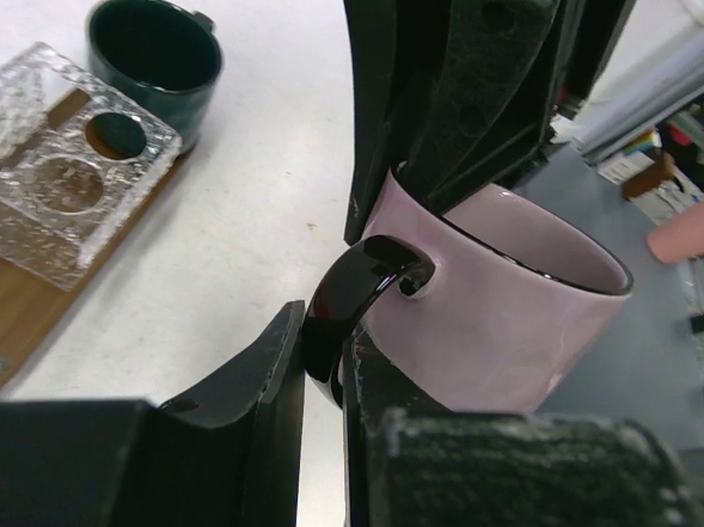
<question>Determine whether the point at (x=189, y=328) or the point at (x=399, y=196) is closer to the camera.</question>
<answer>point at (x=399, y=196)</answer>
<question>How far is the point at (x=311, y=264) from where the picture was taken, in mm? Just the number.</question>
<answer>441</answer>
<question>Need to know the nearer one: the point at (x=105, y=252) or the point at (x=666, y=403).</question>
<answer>point at (x=105, y=252)</answer>
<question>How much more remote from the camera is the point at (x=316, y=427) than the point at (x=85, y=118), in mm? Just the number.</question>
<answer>103</answer>
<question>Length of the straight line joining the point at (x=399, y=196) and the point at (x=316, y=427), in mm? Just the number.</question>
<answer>280</answer>
